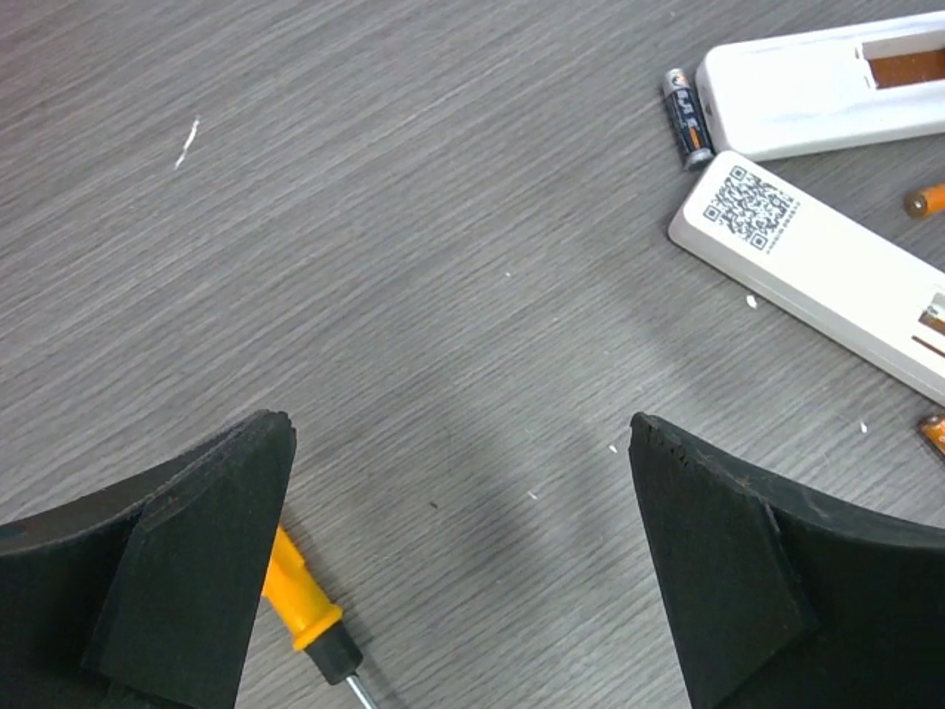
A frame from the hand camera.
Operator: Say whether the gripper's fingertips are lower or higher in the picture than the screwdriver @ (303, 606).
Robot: Higher.
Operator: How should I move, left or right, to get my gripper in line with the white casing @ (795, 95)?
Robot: Right.
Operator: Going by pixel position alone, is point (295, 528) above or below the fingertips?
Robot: Below.
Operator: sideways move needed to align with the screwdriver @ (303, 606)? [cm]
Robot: Left: 5.4cm.
